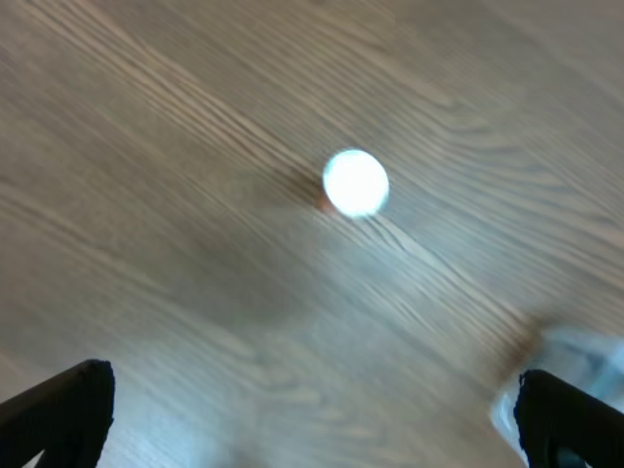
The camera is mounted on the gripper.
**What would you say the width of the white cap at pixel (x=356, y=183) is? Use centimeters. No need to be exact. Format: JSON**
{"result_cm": 4}

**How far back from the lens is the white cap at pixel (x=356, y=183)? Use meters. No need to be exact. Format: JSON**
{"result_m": 0.24}

